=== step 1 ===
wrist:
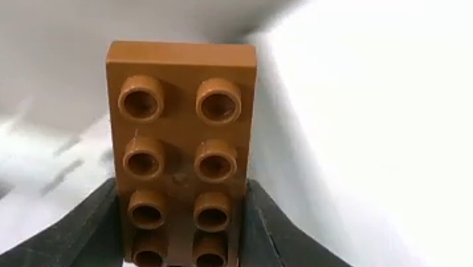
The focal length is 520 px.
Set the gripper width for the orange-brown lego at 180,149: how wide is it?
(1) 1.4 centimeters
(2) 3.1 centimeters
(2) 3.1 centimeters

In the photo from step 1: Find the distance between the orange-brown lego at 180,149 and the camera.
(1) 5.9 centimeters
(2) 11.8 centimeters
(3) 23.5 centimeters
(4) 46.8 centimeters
(2) 11.8 centimeters

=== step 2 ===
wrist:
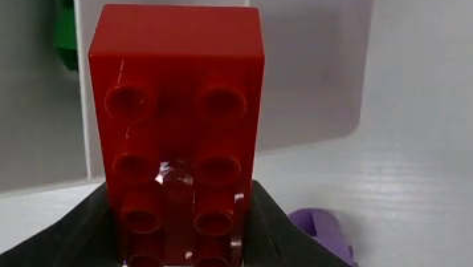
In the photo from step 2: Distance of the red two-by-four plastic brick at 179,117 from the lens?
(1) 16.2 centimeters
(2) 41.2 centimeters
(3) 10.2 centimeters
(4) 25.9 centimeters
(3) 10.2 centimeters

